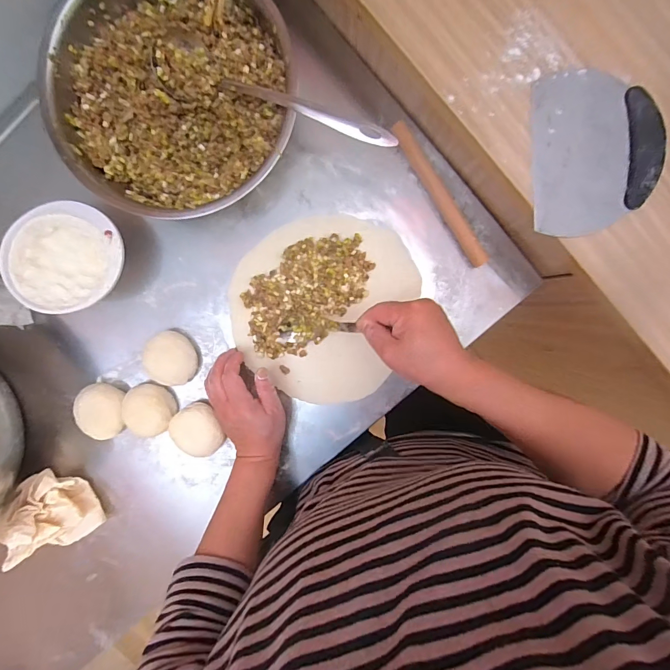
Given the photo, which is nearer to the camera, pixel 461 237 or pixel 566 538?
pixel 566 538

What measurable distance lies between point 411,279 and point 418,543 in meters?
0.314

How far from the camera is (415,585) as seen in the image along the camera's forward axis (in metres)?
0.225

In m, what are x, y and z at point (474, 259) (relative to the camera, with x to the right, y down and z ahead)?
(0.171, -0.092, 0.467)

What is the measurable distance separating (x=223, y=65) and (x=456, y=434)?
0.514m

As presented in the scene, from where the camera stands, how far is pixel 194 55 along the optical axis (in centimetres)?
39.9

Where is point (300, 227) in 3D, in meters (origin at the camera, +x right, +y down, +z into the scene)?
(-0.044, -0.135, 0.481)

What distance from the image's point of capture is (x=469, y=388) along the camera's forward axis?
1.129 ft

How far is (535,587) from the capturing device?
205mm

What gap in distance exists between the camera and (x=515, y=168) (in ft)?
1.253

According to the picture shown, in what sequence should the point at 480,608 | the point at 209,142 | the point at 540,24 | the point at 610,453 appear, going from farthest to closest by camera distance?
the point at 209,142 → the point at 540,24 → the point at 610,453 → the point at 480,608

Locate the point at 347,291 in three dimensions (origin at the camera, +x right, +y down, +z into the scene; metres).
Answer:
(0.016, -0.054, 0.475)

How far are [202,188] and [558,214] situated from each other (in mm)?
380

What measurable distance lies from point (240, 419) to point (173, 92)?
361mm

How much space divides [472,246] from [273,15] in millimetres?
324

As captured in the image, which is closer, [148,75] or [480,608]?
[480,608]

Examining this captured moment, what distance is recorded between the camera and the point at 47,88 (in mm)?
401

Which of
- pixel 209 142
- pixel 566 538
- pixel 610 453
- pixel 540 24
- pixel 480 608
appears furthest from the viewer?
pixel 209 142

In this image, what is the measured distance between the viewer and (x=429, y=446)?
1.492 feet

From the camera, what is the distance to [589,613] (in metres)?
0.189

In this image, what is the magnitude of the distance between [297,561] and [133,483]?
0.344m

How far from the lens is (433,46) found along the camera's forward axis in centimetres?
38.1
